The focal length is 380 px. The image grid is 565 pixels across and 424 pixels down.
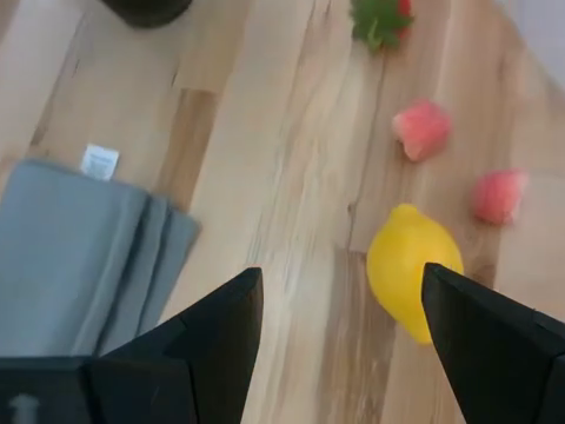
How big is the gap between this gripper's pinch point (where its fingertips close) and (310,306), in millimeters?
101

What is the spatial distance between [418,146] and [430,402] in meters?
0.13

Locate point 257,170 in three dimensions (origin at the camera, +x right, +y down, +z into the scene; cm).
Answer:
(-1.5, -2.5, 23.2)

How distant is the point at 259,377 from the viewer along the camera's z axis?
0.657 ft

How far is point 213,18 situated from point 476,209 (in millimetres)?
214

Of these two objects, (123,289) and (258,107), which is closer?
(123,289)

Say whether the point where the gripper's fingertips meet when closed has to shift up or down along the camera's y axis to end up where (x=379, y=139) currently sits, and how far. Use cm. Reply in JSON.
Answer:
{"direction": "up", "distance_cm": 6.3}

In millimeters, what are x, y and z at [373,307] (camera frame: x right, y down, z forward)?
(48, 50, 197)

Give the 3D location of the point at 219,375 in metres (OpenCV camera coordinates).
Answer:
(-0.012, 0.030, 0.071)

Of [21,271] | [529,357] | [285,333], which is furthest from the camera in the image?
[21,271]

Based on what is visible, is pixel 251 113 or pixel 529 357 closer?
pixel 529 357

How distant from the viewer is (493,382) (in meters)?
0.07

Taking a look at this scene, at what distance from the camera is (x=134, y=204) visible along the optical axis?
21.7cm

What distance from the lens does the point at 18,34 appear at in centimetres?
30.5

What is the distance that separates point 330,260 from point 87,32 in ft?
0.81

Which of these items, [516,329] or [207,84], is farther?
[207,84]

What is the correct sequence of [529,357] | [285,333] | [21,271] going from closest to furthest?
[529,357] → [285,333] → [21,271]

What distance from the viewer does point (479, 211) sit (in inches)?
7.28

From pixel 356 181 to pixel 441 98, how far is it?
71 millimetres

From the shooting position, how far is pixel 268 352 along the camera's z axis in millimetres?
203

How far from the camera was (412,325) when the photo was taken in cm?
16.5

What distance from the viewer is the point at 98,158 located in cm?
25.7

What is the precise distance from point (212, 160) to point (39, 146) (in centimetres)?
12.9

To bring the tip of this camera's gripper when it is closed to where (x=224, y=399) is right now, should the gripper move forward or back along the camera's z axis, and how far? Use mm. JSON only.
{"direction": "back", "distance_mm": 35}

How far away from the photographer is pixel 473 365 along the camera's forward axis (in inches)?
2.99

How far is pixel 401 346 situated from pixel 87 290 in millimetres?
169

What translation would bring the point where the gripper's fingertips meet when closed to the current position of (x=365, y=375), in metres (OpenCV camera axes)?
(0.025, 0.062, 0.081)
